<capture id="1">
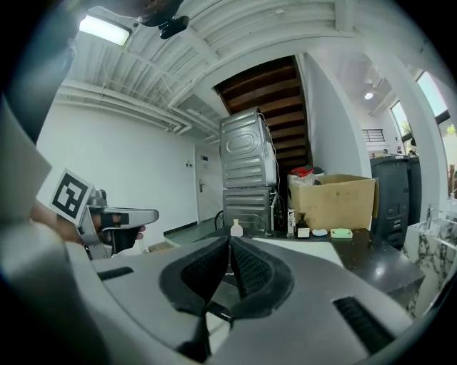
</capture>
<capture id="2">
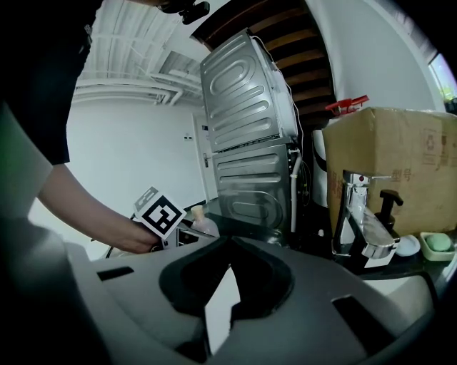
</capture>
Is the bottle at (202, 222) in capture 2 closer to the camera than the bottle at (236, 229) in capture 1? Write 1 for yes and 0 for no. 1
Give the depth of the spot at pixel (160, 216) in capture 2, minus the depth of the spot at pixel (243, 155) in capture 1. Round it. -0.89 meters
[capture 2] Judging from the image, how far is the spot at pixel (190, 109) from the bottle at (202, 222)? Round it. 2.63 meters
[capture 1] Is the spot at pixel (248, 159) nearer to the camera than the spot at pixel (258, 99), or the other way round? The spot at pixel (248, 159)
